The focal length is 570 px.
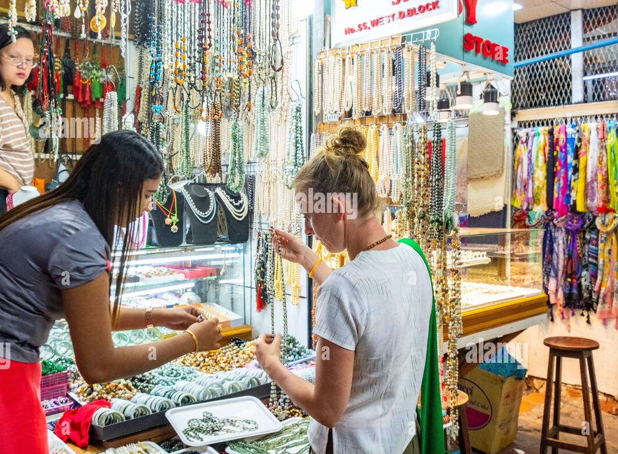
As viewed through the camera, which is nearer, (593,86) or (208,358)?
(208,358)

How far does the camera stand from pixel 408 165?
3.04 m

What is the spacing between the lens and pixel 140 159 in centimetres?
155

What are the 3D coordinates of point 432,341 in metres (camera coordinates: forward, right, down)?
(1.89, 0.42, 0.38)

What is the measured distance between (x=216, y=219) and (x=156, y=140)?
2.29 feet

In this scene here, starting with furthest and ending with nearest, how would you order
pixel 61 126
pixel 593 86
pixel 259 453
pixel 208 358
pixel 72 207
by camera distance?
1. pixel 593 86
2. pixel 208 358
3. pixel 61 126
4. pixel 259 453
5. pixel 72 207

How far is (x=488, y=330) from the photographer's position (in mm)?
3564

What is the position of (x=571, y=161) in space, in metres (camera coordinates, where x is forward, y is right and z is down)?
(5.22, 2.45, -0.61)

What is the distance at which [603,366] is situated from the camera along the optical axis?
518 cm

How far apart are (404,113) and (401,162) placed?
0.88 ft

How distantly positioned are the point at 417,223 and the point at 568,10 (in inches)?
147

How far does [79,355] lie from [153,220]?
5.47ft

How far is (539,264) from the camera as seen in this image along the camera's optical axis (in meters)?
4.34

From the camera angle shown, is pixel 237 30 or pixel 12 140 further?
pixel 237 30

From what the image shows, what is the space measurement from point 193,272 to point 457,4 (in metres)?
2.06

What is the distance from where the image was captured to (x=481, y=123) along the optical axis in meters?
5.44

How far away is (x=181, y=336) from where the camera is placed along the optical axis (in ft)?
5.31

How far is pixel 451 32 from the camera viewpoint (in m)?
3.08

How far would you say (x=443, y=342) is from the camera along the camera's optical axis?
121 inches

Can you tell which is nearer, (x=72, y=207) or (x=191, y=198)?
(x=72, y=207)

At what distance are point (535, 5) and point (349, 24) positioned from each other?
10.0ft

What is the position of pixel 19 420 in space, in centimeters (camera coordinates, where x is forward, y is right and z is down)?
(150, -75, 50)

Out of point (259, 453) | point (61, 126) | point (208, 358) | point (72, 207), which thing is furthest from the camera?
point (208, 358)
